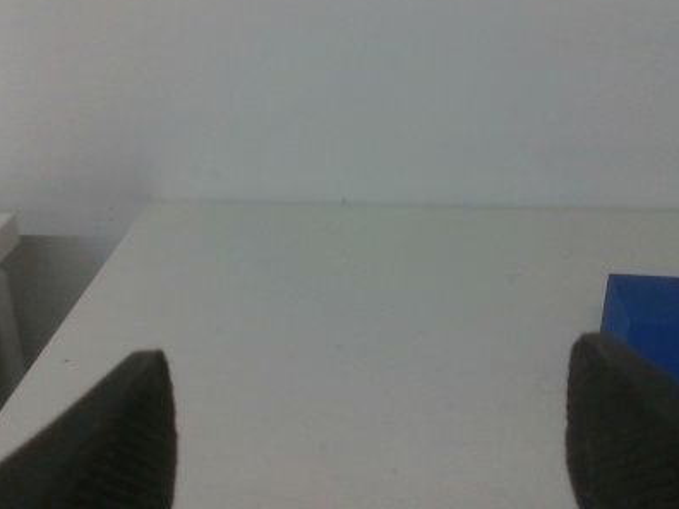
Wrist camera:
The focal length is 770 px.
How far in front of the tool tip does the blue cube near column 664, row 317 sit along the gripper's pointing direction, ignoring sideways offset? I need it in centimeters. Around 24.0 centimeters forward.
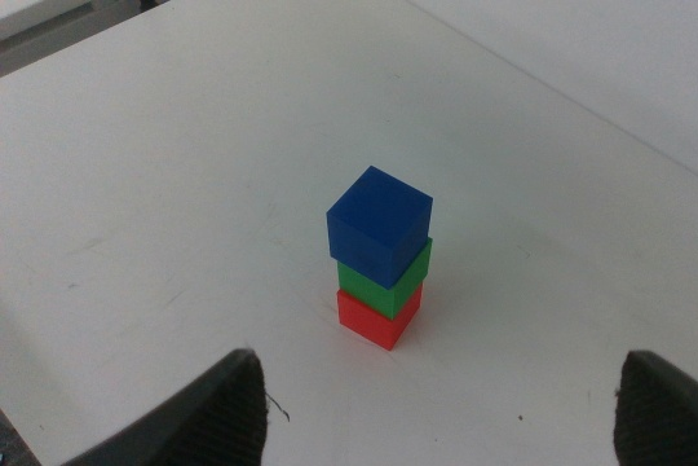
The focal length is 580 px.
How far in front of the tool tip does the blue cube near column 380, row 212 sit along the gripper's pointing direction, ignoring sideways offset? I need it in centimeters. Around 25.0 centimeters forward.
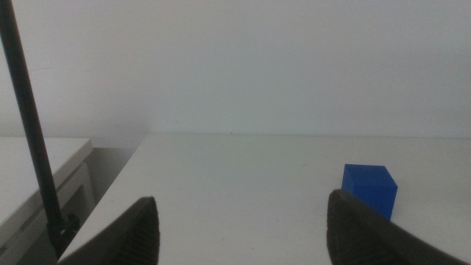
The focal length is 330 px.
How far in front of the tool tip does the blue cube near column 369, row 182 sit along the gripper's pointing direction, ignoring sideways offset? I need it in centimeters. Around 24.0 centimeters forward.
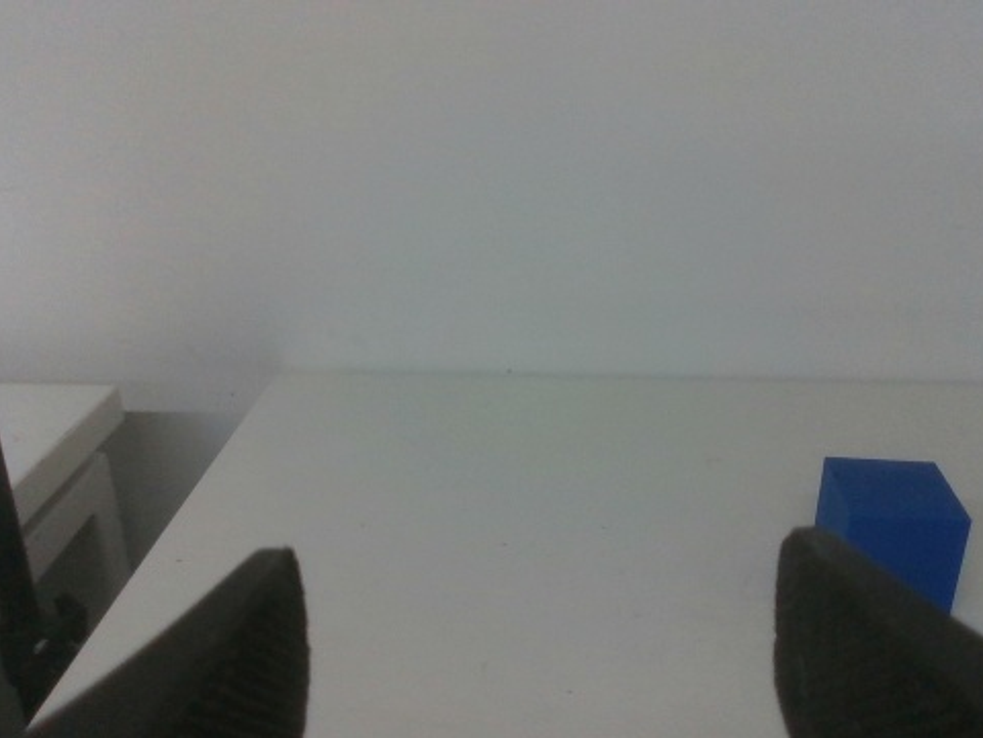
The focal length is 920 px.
How far in front of the tool tip does the blue cube near column 891, row 509 sit along the gripper's pointing direction, ignoring sideways offset? I need it in centimeters. Around 24.0 centimeters forward.
